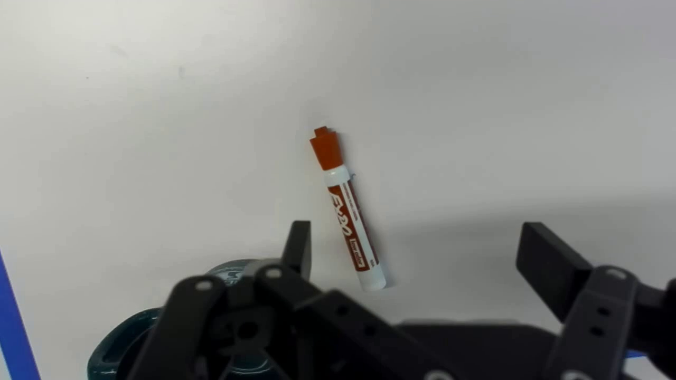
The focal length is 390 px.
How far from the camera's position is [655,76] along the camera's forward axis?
0.259m

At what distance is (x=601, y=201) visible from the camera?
0.278 m

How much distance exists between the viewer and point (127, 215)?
0.931ft

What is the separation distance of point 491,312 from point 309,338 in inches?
9.60

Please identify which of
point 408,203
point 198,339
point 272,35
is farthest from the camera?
point 408,203

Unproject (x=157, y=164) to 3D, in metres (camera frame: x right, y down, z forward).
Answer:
(-0.130, -0.019, 0.276)

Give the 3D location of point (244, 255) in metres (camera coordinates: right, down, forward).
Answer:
(-0.071, 0.047, 0.289)

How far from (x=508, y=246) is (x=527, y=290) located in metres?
0.039

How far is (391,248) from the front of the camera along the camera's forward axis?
0.942ft

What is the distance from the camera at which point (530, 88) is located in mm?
262

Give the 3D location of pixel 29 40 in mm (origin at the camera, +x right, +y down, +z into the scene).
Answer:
(-207, -101, 259)

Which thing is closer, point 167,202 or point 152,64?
point 152,64

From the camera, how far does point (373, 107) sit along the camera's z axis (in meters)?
0.266

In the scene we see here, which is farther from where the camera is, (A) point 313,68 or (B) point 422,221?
(B) point 422,221

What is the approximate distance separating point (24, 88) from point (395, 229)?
0.276 m

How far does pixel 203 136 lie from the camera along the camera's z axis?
271 millimetres

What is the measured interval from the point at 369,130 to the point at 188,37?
0.446 feet

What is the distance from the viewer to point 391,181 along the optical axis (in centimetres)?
27.6

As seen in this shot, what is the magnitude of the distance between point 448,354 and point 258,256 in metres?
0.221

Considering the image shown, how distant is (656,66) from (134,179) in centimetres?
36.6

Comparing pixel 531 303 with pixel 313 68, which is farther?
pixel 531 303

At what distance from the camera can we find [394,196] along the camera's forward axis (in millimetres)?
279

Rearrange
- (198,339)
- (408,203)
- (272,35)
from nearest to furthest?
(198,339) → (272,35) → (408,203)
